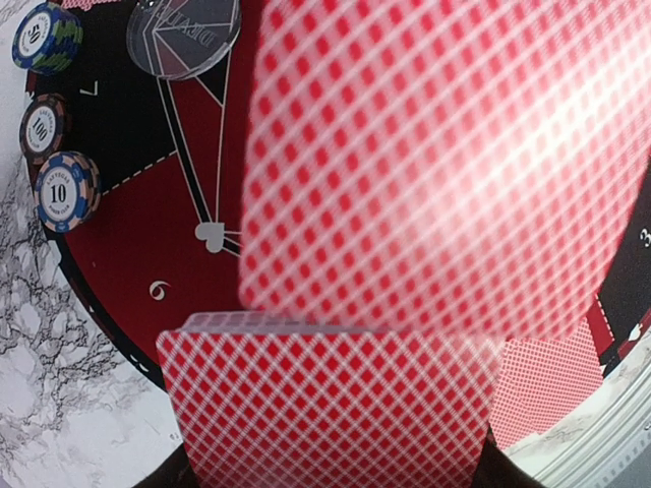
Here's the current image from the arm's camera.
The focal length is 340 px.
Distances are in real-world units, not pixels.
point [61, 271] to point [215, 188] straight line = 11.7 cm
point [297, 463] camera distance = 6.0 cm
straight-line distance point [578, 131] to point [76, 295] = 23.0 cm
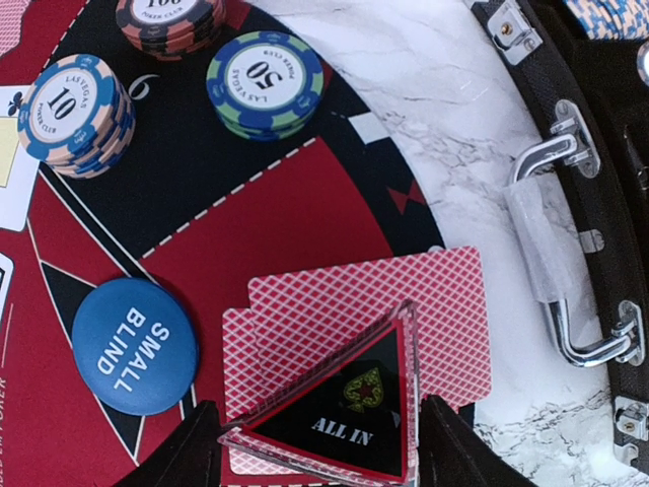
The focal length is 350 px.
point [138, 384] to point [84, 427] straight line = 3.6 cm
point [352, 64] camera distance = 13.1 cm
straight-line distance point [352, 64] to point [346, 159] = 4.4 cm
